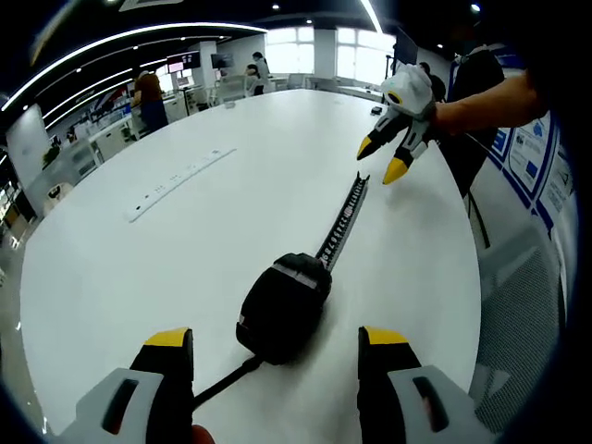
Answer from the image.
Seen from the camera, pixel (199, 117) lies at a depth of 750 mm.
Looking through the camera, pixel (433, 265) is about 218 mm away.
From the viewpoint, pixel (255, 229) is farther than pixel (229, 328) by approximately 86 mm.
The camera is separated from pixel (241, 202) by 297 mm.
